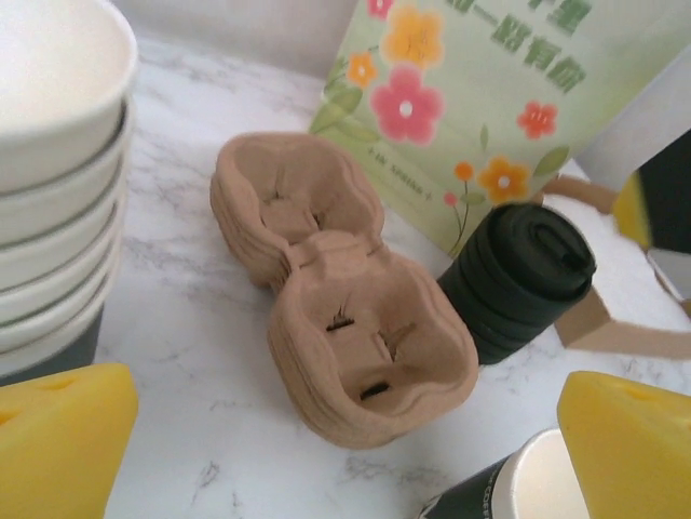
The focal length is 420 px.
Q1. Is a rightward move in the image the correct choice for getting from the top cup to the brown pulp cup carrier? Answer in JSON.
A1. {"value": "yes"}

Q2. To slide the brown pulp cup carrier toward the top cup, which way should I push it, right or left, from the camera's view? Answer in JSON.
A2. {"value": "left"}

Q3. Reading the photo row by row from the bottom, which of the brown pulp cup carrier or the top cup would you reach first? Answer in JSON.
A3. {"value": "the brown pulp cup carrier"}

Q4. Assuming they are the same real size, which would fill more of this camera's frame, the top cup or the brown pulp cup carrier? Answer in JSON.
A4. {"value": "the top cup"}

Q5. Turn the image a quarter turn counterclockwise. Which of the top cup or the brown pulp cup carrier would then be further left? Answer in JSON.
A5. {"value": "the top cup"}

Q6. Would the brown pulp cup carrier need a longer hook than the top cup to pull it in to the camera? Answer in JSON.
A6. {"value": "yes"}

